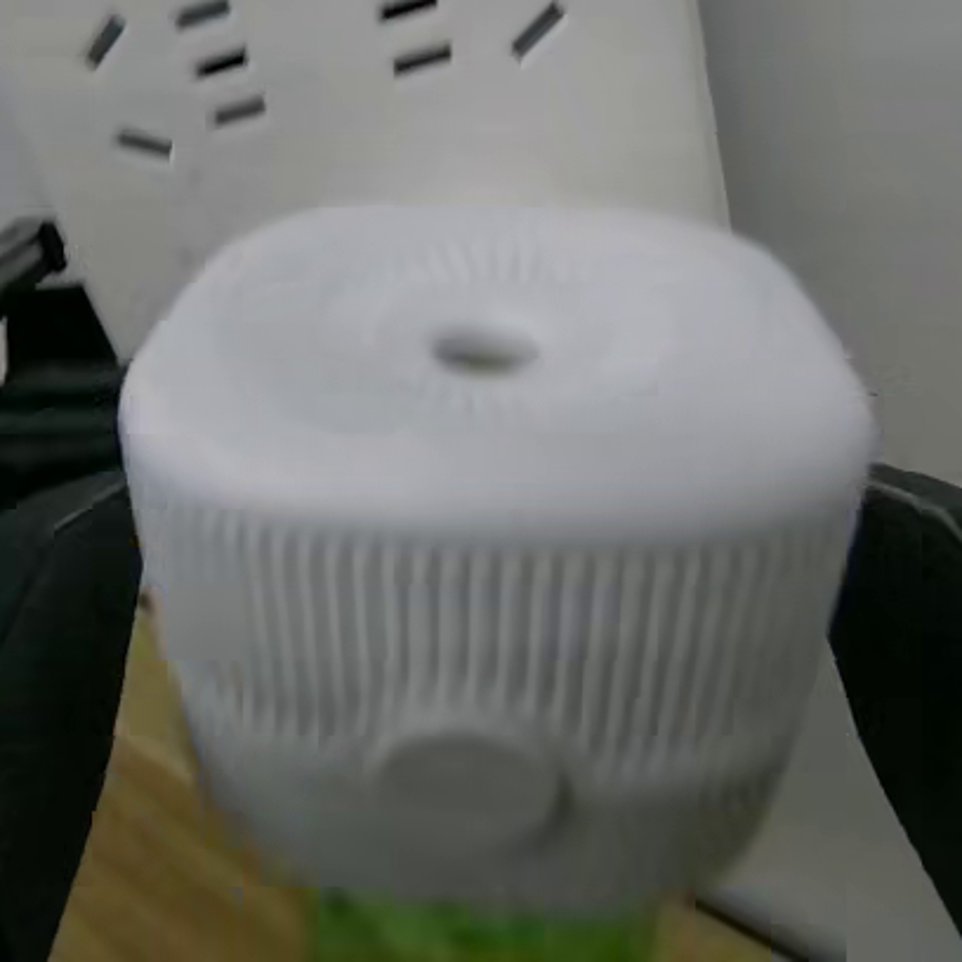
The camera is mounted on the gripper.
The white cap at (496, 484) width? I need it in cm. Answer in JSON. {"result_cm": 5.4}
